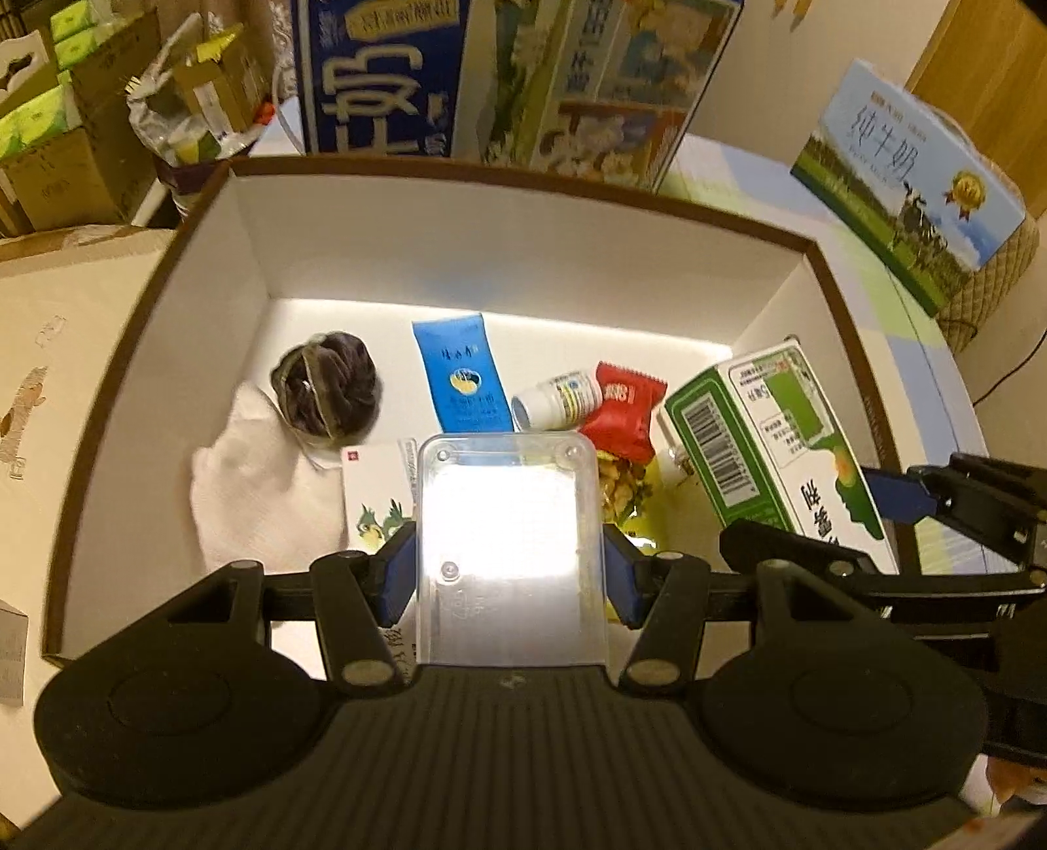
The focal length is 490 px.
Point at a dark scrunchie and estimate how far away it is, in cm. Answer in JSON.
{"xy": [325, 382], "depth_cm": 22.3}
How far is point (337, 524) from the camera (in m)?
0.222
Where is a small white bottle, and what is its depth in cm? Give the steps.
Position in the image: (561, 403)
Edge pixels: (515, 419), (600, 388)
Size in the image = sqrt((600 - 515)**2 + (419 - 388)**2) = 90 px
Actual size ~ 5.2 cm
Distance from the camera = focal length * actual size / size in the image = 490 * 5.2 / 90 = 28.3 cm
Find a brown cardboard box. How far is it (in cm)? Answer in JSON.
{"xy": [227, 89], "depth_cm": 63.0}
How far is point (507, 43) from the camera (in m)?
0.216
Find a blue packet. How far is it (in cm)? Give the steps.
Position in the image: (466, 391)
Edge pixels: (429, 386), (495, 368)
Size in the image = sqrt((495 - 429)**2 + (386 - 368)**2) = 68 px
Actual size ~ 4.1 cm
Distance from the camera = focal length * actual size / size in the image = 490 * 4.1 / 68 = 29.5 cm
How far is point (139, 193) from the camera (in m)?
0.726
